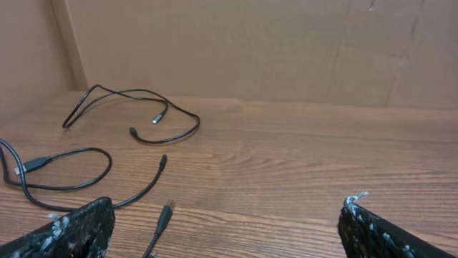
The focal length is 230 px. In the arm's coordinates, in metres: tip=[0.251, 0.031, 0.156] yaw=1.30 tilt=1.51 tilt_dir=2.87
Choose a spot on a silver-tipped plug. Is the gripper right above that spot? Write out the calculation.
Silver-tipped plug: at (159, 117)
Where the gripper would land: below the picture
Offset right in the picture ~ -0.154 m
Offset up in the picture ~ 0.391 m
Picture right, in the arm's axes = (cos(yaw), sin(yaw)) = (cos(1.30), sin(1.30)) = (0.267, 0.964)
Picture up, in the arm's axes = (-sin(yaw), cos(yaw)) = (-0.964, 0.267)
Move = offset right * picture right + offset up * picture up = -0.154 * (0.267, 0.964) + 0.391 * (-0.964, 0.267) = (-0.418, -0.044) m
Target = tip + move = (0.251, 0.031) + (-0.418, -0.044) = (-0.167, -0.013) m
Length of the move = sqrt((-0.418)**2 + (-0.044)**2) = 0.420 m
Lined up (within 0.02 m)? 0.420 >= 0.02, so no
